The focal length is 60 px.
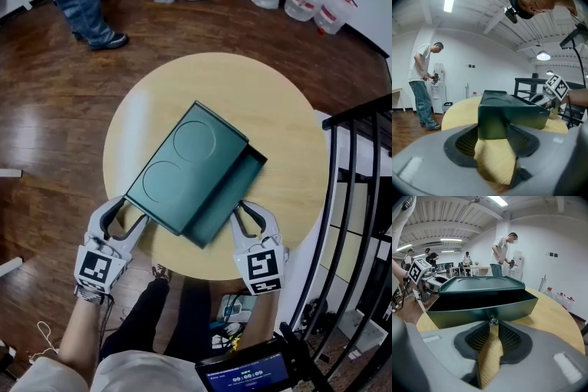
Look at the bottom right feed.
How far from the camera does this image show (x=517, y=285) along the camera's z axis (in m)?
0.17

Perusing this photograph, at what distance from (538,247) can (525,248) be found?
1.098 ft

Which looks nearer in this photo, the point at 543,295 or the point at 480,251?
the point at 543,295

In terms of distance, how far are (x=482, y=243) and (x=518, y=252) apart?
205.7 centimetres

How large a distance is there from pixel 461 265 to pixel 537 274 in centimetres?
512.0

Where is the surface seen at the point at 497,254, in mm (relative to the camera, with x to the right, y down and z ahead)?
(125, -753, 970)

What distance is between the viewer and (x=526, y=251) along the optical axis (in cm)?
119.6

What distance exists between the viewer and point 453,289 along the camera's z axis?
0.13 m

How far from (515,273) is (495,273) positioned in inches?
24.37

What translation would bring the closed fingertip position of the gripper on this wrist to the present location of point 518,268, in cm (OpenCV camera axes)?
(74.1, -73.6, 123.9)

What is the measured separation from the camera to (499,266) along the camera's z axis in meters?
1.12

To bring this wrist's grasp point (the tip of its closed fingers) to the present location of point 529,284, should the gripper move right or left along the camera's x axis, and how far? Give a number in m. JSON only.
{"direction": "right", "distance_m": 1.126}

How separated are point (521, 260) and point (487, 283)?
1647mm

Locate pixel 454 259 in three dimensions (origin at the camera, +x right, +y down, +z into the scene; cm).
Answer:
(-375.7, -352.4, 505.3)

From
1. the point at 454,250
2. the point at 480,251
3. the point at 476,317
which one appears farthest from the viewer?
the point at 454,250

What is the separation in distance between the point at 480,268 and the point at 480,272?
3.046ft

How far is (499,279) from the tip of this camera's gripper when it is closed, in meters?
0.16

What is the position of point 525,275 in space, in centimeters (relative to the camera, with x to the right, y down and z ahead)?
(101.0, -55.4, 147.0)

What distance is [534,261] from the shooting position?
114.6cm

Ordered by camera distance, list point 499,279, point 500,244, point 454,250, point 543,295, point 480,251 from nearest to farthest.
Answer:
point 499,279
point 543,295
point 500,244
point 480,251
point 454,250

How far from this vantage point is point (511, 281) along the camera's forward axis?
0.21 m

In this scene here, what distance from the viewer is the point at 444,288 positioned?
133mm

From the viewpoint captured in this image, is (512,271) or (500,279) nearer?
(500,279)

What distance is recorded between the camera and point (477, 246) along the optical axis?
2.68 m

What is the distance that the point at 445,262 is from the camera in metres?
4.68

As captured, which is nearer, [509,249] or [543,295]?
[543,295]
